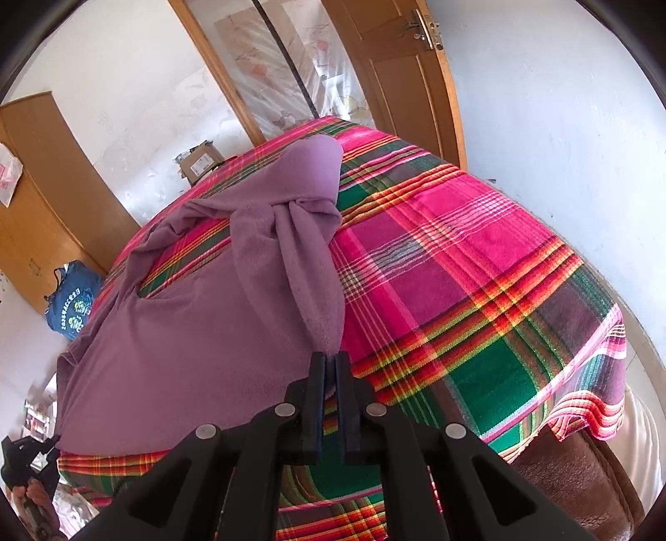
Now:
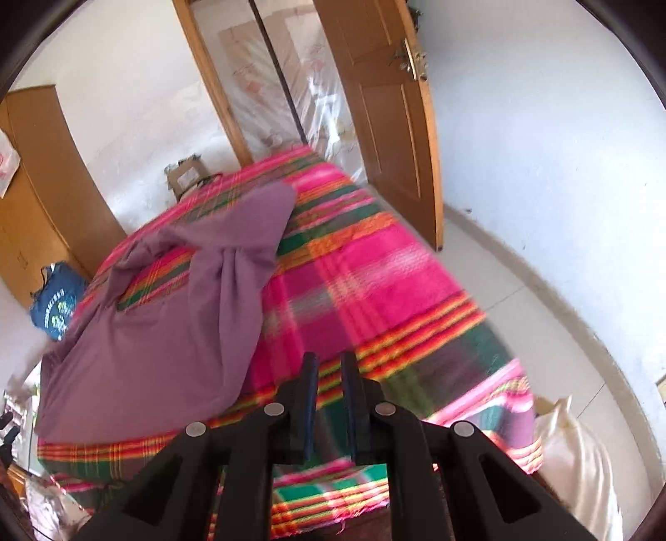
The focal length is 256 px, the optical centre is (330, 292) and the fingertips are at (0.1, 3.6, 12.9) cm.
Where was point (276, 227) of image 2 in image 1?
[332, 177]
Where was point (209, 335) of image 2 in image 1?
[274, 302]
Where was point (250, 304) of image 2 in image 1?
[324, 258]
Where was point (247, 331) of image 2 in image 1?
[329, 288]
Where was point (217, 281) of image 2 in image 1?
[273, 238]
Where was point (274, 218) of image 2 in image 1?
[328, 167]
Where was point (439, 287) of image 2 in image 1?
[534, 231]
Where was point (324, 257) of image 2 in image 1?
[396, 206]
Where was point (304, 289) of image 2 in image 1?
[382, 240]
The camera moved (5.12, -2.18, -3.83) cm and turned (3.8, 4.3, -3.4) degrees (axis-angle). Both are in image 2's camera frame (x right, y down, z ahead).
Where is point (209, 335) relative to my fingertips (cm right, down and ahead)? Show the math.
Same point in image 1: (274, 302)
Lens distortion: too large to triangulate
Depth: about 20.2 cm
Right of the camera: about -10.5 cm
Down from the camera: about 3.8 cm
From the fingertips = (right, down, depth) - fingertips = (-10.5, 3.8, 20.2) - (0.1, 3.6, 12.9) = (-10.6, 0.2, 7.3) cm
Between the fingers? no
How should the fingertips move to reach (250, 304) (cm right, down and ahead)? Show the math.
Same point in image 1: (324, 258)
Lens distortion: small
Corrected for the turn = (324, 258) rotated by (-3.8, -4.3, 3.4) degrees = (306, 274)
Disparity in x = 306 - 250 = 56 px
Pixels from centre = 306 - 330 = -24 px
Depth = (focal length * move right - pixels from centre * move ahead) / disparity = (256 * 5.12 - (-24) * (-3.83)) / 56 = (1310.72 - 91.92) / 56 = 1218.8 / 56 = 21.8 cm
Right of the camera: about -7.1 cm
Down from the camera: about 1.1 cm
From the fingertips = (right, down, depth) - fingertips = (-7.1, 1.1, 21.8) - (0.1, 3.6, 12.9) = (-7.2, -2.5, 8.9) cm
Between the fingers? no
